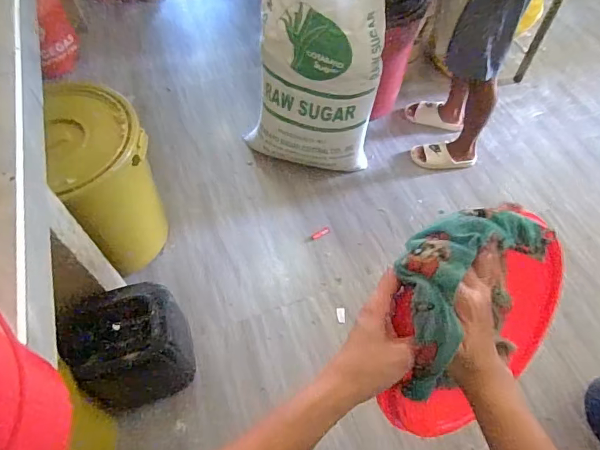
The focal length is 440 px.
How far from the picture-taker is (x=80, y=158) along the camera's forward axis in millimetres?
1186

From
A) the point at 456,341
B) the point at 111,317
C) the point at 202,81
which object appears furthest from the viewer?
the point at 202,81

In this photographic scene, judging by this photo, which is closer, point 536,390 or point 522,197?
point 536,390

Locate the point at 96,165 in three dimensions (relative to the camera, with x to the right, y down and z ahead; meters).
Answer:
(-0.549, -0.164, 1.196)

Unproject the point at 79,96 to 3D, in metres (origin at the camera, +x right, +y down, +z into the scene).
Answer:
(-0.625, -0.368, 1.238)

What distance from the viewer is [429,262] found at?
40.0 cm

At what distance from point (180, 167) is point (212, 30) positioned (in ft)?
3.367

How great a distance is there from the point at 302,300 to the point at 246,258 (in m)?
0.254

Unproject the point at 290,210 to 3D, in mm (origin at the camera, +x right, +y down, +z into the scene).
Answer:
(-38, -62, 1736)

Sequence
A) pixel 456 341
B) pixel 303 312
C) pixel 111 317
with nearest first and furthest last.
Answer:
1. pixel 456 341
2. pixel 111 317
3. pixel 303 312

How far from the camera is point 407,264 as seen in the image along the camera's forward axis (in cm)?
41.4

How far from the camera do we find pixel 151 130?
190.1 cm

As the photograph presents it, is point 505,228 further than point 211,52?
No

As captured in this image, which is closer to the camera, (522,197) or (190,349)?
(190,349)

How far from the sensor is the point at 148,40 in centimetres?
233.2

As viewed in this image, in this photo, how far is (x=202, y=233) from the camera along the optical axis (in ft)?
5.440

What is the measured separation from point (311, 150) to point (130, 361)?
0.939 metres

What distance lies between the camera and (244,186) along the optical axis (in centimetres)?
178.9

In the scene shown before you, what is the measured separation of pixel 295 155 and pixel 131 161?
2.181 feet

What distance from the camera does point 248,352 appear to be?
1.463m

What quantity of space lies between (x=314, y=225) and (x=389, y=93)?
72.4 centimetres

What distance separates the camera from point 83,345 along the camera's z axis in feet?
3.538

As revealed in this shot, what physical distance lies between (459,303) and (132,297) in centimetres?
93.7
